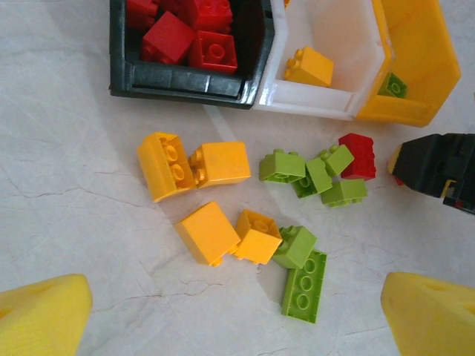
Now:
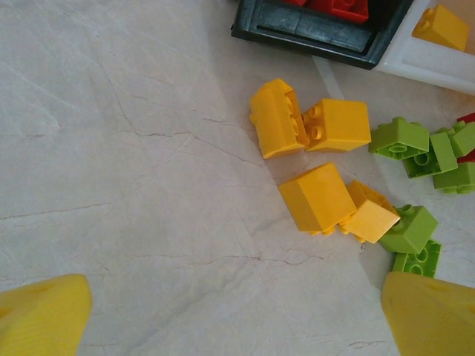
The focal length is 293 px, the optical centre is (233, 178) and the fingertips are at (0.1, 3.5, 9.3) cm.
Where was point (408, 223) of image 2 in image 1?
[291, 242]
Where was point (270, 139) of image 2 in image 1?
[155, 187]
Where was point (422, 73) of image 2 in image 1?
[296, 108]
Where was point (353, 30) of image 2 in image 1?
[225, 79]
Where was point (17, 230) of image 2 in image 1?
out of view
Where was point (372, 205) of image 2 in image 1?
[255, 233]
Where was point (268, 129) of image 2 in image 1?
[152, 178]
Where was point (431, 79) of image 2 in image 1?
[306, 112]
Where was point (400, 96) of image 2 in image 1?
[285, 125]
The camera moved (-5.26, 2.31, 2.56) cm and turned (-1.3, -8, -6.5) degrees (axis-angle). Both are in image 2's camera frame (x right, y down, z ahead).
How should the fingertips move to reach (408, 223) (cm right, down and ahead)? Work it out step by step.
Match in image 1: (291, 242)
Lens distortion: small
With the camera's turn undone = (291, 242) rotated by (1.3, 8, 6.5) degrees = (327, 246)
Disparity in x = 327 − 408 = -81 px
Pixels from centre = 327 − 233 = 94 px
Depth = (focal length × move right − pixels from centre × move ahead) ÷ disparity = (293 × (-5.26) − 94 × 2.56) ÷ (-81) = (-1541.18 − 240.64) ÷ (-81) = -1781.82 ÷ (-81) = 22.0 cm
Right of the camera ≈ 13.4 cm
Down from the camera ≈ 3.4 cm
From the fingertips = (right, down, depth) − fingertips = (13.4, 3.4, 22.0) − (0.1, 3.5, 9.3) = (13.3, -0.1, 12.7) cm
Would closing now pinch that exact spot? no
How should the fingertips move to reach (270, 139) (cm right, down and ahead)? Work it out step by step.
Match in image 1: (155, 187)
Lens distortion: small
With the camera's turn undone = (155, 187) rotated by (1.3, 8, 6.5) degrees = (197, 174)
Disparity in x = 197 − 270 = -73 px
Pixels from centre = 197 − 233 = -36 px
Depth = (focal length × move right − pixels from centre × move ahead) ÷ disparity = (293 × (-5.26) − (-36) × 2.56) ÷ (-73) = (-1541.18 − (-92.16)) ÷ (-73) = -1449.02 ÷ (-73) = 19.8 cm
Right of the camera = (x − centre x) × depth ÷ focal length = (270 − 233) × 19.8 ÷ 293 = 2.5 cm
Down from the camera = (y − centre y) × depth ÷ focal length = (139 − 178) × 19.8 ÷ 293 = -2.6 cm
From the fingertips = (right, down, depth) − fingertips = (2.5, -2.6, 19.8) − (0.1, 3.5, 9.3) = (2.4, -6.1, 10.5) cm
Would closing now pinch that exact spot? no
